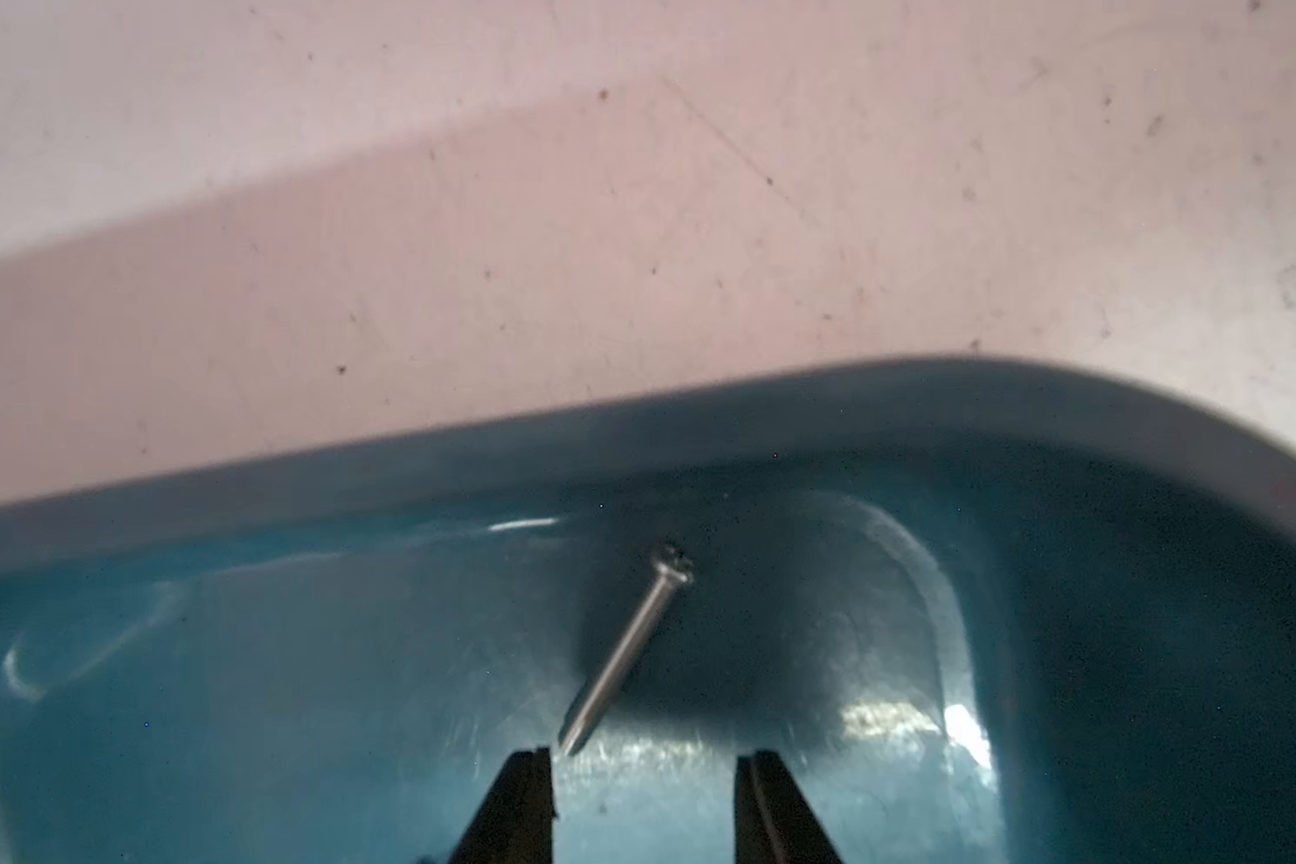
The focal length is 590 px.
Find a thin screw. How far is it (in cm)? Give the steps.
Location: (674, 571)
Edge pixels: (572, 754), (679, 553)
Span in pixels = √((679 − 572)² + (754 − 553)²) = 228 px
Real span ≈ 4.5 cm
Distance = focal length × real span ÷ span in pixels = 590 × 4.5 ÷ 228 = 11.6 cm
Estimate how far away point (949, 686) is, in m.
0.111
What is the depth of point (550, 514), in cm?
11.4
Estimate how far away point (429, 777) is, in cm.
12.2
